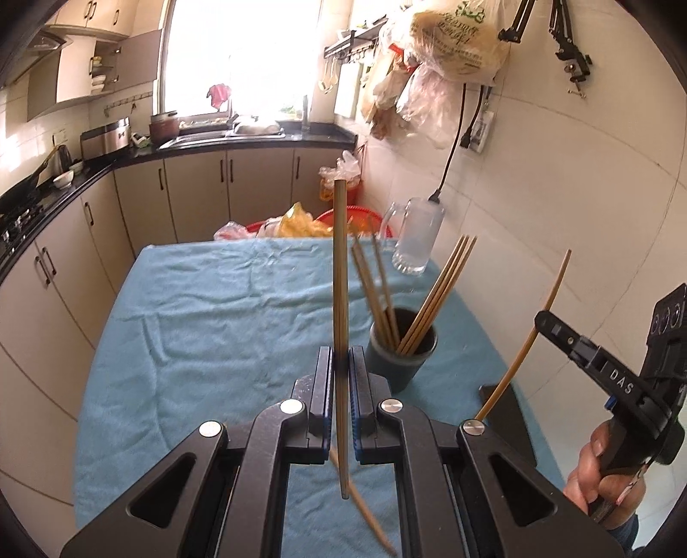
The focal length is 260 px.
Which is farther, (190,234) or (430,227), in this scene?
(190,234)

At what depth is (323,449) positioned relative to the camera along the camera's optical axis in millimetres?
66

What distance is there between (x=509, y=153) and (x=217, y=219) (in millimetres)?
1456

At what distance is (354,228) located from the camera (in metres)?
0.972

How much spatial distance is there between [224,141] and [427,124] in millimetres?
1056

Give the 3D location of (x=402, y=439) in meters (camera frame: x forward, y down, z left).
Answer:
(0.065, 0.044, -0.018)

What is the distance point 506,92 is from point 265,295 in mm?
693

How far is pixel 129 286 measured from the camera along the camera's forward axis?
40.0cm

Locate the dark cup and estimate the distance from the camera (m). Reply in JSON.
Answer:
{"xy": [399, 360], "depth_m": 0.279}

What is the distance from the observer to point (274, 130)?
131.1cm

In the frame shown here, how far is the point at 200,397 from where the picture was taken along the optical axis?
0.940ft

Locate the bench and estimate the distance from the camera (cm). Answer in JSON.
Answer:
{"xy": [193, 344], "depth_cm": 34.6}

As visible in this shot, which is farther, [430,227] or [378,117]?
[378,117]

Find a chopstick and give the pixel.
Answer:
(339,275)

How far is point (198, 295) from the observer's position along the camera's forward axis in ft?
1.388

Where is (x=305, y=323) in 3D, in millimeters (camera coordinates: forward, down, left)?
(417, 60, 58)

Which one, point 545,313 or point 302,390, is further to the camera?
point 545,313

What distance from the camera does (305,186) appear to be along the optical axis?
1.411 m

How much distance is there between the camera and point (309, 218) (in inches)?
36.89

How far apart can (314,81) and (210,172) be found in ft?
3.089
